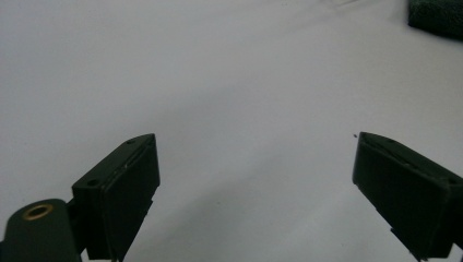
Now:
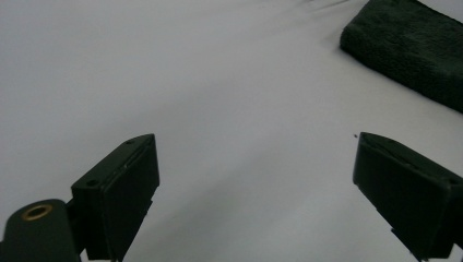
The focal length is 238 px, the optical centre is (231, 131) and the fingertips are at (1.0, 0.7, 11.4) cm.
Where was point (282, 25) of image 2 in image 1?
[304, 21]
